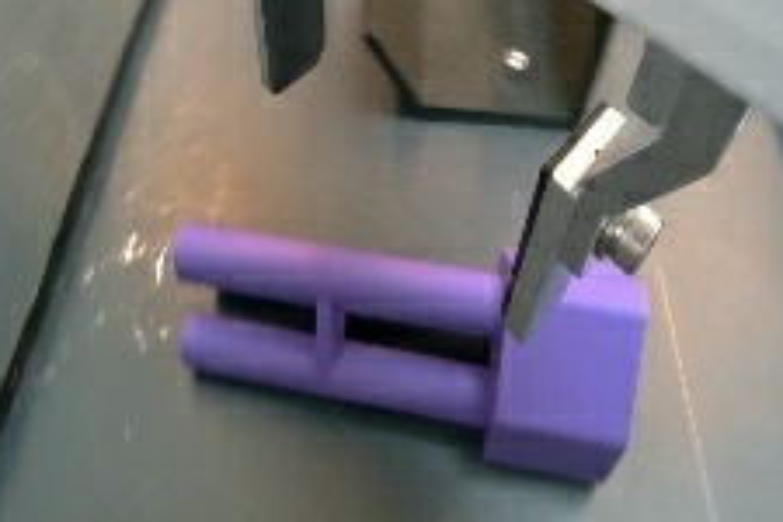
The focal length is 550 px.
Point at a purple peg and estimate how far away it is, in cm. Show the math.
Location: (558, 401)
Edges: (187, 330), (637, 378)
Apparent size = √((637 − 187)² + (378 − 330)²) = 453 px
Physical size ≈ 14.8 cm
Distance from the camera = focal length × physical size ÷ apparent size = 550 × 14.8 ÷ 453 = 18.0 cm
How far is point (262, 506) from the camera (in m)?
0.183
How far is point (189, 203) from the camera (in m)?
0.239
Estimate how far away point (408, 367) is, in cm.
18.5
